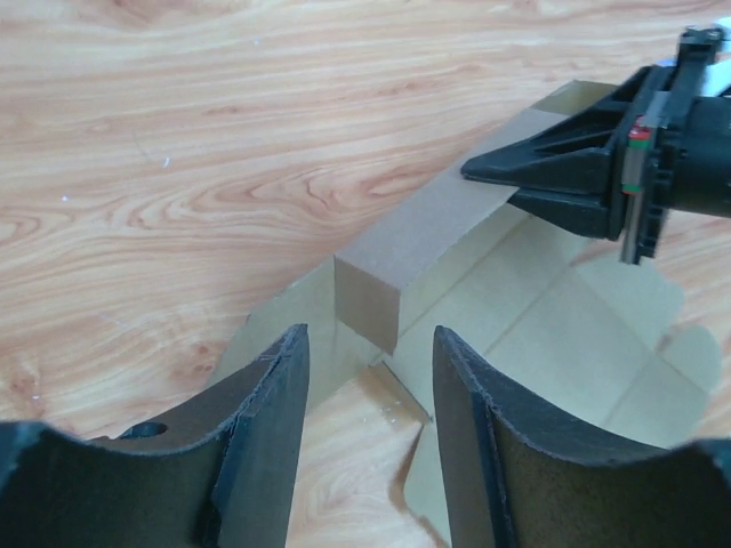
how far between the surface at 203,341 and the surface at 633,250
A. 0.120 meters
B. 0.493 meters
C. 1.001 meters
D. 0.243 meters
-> D. 0.243 meters
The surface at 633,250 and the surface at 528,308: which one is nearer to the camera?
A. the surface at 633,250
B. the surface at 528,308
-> A. the surface at 633,250
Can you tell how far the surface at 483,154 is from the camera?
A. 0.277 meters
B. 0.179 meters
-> A. 0.277 meters
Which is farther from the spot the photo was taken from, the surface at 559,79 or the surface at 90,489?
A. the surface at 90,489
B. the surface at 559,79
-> B. the surface at 559,79
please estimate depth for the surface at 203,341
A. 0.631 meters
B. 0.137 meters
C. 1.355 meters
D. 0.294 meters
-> D. 0.294 meters
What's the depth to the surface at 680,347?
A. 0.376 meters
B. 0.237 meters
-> A. 0.376 meters
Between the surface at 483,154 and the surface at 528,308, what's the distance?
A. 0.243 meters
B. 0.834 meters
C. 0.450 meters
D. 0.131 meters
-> D. 0.131 meters
